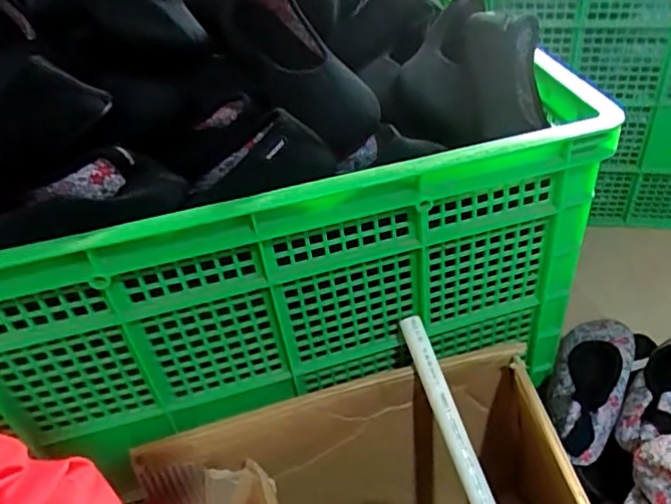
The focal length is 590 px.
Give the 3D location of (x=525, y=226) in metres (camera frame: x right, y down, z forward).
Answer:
(0.206, -0.028, 0.629)

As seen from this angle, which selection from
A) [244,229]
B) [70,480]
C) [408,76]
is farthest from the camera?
[408,76]

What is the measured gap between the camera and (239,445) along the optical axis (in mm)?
634

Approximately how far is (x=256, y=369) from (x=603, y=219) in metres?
0.93

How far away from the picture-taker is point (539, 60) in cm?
67.4

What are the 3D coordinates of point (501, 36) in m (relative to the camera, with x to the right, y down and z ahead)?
(0.198, -0.255, 0.687)

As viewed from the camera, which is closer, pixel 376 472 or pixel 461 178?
pixel 461 178

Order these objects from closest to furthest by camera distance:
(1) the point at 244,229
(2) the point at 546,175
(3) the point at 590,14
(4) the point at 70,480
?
(4) the point at 70,480 → (1) the point at 244,229 → (2) the point at 546,175 → (3) the point at 590,14

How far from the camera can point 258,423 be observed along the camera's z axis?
2.073 ft

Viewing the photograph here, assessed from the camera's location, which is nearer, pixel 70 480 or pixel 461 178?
pixel 70 480

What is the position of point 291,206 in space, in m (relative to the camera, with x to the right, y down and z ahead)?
(-0.039, -0.041, 0.527)

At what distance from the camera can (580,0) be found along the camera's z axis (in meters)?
0.98

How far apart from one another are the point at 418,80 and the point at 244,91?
0.655 ft

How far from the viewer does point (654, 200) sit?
3.916 ft

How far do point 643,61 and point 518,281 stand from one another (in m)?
0.62

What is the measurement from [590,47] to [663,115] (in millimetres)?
194

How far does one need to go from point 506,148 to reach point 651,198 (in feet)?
2.66

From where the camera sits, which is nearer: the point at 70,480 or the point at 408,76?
the point at 70,480

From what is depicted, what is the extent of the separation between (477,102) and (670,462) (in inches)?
17.15

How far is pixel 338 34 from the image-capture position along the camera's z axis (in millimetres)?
796

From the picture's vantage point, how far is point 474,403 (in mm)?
704

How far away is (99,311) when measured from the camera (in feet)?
1.83

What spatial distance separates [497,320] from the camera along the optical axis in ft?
2.35
